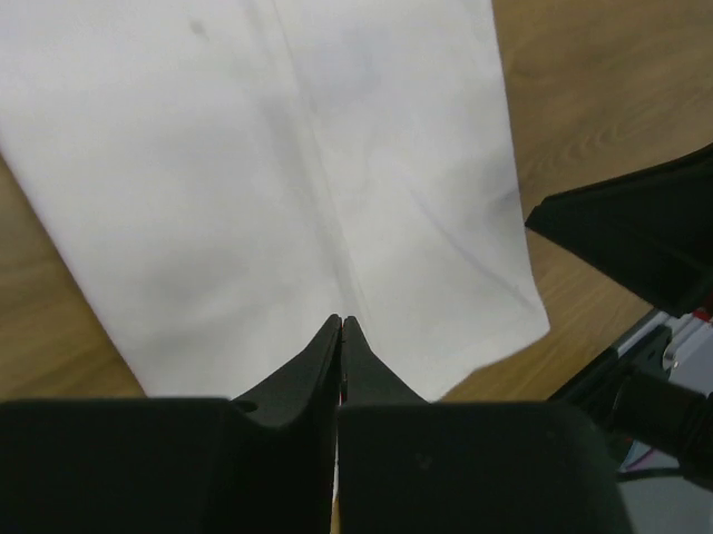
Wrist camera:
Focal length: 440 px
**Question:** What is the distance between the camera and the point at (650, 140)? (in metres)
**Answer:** Approximately 0.385 m.

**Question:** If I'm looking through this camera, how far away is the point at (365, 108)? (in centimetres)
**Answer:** Approximately 21.8 cm.

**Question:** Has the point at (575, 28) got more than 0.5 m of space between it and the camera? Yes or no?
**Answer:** No.

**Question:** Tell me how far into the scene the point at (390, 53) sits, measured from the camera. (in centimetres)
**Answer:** Approximately 21.7 cm.

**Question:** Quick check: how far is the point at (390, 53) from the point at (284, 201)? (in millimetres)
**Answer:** Approximately 92 mm.

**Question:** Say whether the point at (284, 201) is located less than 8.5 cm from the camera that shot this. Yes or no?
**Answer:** No.

